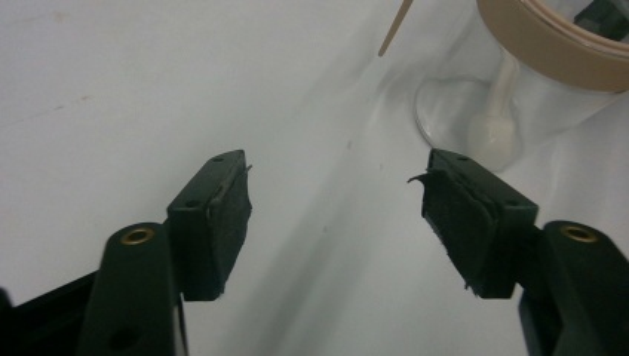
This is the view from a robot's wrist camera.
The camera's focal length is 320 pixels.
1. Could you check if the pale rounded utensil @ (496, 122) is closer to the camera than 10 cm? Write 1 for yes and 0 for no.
0
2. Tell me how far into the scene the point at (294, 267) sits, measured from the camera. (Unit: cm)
15.8
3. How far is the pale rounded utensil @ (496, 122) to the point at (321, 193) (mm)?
114
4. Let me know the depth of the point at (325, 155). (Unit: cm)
18.7
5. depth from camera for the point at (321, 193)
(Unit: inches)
7.0
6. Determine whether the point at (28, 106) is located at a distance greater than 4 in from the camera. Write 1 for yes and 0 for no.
1
